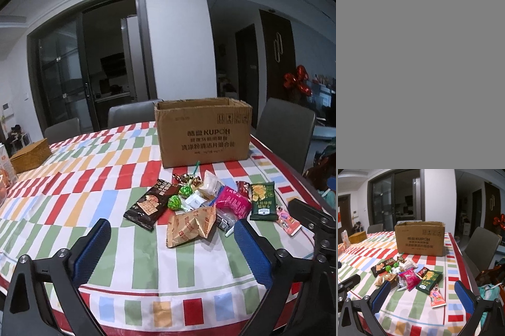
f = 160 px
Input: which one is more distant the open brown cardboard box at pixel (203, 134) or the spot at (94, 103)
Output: The spot at (94, 103).
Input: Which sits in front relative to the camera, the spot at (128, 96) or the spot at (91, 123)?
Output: The spot at (91, 123).
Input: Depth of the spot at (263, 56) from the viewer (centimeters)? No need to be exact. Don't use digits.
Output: One hundred seventy-seven centimetres.
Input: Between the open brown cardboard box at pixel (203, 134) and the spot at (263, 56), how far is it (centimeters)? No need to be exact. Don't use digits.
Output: Two hundred sixty-nine centimetres.
